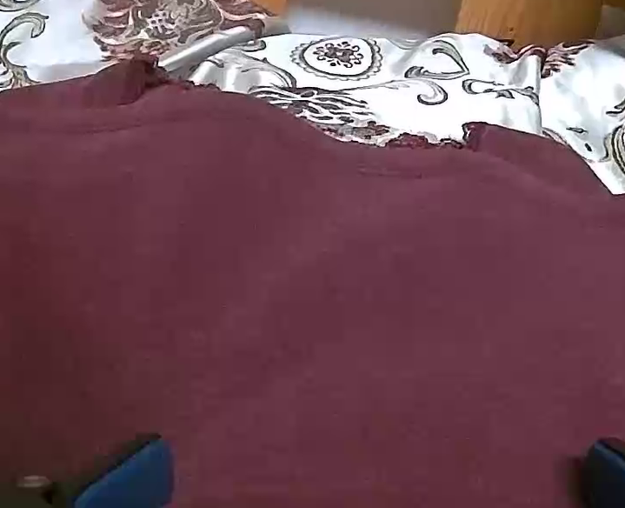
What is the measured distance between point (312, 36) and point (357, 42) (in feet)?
0.121

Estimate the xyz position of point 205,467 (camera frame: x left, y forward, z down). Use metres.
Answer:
(0.025, 0.143, 0.049)

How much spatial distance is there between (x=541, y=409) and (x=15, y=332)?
15.0cm

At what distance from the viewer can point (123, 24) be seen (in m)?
0.459

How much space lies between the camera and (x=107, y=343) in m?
0.177

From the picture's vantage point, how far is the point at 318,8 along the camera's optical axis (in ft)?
1.724

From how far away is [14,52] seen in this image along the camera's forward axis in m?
0.410

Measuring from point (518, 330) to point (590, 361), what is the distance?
24 mm

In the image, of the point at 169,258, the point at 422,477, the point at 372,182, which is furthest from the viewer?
the point at 372,182

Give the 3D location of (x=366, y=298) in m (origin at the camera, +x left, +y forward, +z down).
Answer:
(-0.016, 0.189, 0.013)

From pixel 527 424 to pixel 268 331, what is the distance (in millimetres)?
75

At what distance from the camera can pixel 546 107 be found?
0.362 metres

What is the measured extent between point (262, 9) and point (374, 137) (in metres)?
0.236

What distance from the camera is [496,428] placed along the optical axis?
0.509ft

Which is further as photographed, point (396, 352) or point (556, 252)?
point (556, 252)

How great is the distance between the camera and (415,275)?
7.74 inches

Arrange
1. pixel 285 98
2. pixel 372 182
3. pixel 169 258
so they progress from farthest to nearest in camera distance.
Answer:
1. pixel 285 98
2. pixel 372 182
3. pixel 169 258

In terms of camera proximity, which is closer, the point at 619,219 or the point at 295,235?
the point at 295,235

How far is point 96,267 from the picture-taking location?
19.8 cm

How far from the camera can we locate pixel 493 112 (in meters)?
0.341

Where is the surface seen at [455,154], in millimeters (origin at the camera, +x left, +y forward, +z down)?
(-58, 259, -41)

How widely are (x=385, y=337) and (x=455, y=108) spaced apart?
22.2cm
